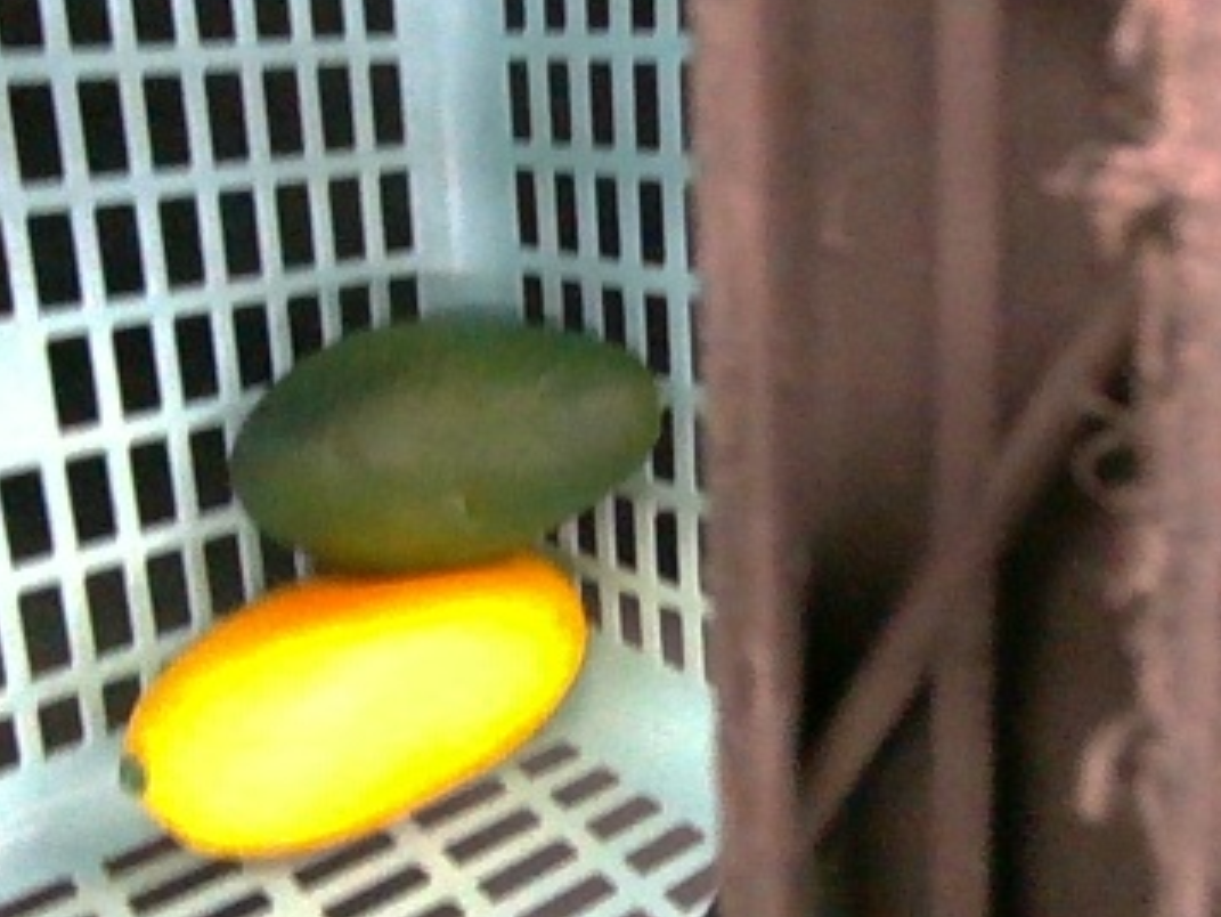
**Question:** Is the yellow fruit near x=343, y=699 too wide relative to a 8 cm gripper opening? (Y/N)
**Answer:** N

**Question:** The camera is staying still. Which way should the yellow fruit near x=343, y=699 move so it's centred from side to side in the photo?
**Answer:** Right

